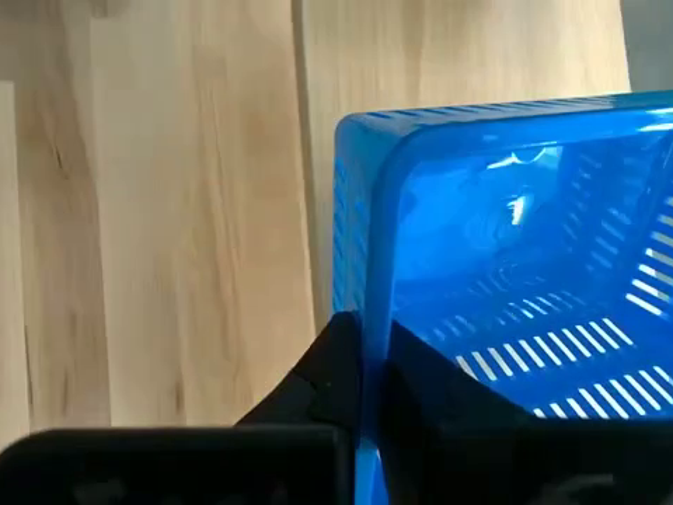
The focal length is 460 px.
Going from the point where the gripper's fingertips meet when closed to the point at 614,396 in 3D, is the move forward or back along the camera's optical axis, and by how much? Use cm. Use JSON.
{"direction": "forward", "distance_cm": 5.9}

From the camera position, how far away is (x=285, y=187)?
330 millimetres

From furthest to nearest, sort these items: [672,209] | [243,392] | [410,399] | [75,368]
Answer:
[243,392]
[75,368]
[672,209]
[410,399]

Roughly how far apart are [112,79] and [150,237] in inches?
4.21

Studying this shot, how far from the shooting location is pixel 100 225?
279mm

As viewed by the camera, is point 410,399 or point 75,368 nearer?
point 410,399

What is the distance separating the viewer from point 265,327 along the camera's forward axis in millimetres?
314

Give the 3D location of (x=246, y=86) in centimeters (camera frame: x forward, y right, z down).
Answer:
(32.5, -6.6, -12.0)

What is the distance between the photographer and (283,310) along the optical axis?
320mm

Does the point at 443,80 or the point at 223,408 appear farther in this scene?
the point at 443,80

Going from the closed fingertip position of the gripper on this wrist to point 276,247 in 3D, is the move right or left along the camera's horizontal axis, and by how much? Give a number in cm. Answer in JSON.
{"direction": "left", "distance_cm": 4.9}

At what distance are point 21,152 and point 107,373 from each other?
14.4cm

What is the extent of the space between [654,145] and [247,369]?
0.254m

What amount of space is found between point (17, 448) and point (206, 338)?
27.5cm

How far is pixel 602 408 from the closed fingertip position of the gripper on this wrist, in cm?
11.1

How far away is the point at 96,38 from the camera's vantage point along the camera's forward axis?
288mm

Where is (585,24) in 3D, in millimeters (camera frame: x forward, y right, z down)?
(330, 178, -164)

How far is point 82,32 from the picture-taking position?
28.5 centimetres

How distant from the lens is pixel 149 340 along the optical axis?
0.930 ft

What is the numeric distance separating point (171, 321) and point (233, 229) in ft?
0.242

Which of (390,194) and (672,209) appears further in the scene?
(672,209)

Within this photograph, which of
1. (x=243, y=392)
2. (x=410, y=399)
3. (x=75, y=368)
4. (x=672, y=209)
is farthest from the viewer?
(x=243, y=392)

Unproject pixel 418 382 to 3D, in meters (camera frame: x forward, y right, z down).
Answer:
(0.071, 0.013, 0.020)

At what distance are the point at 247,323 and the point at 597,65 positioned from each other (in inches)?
12.23

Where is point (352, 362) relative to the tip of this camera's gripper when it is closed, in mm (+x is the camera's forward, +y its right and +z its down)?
(-32, -4, 0)

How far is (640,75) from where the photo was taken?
186.2cm

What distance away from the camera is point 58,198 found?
27.1cm
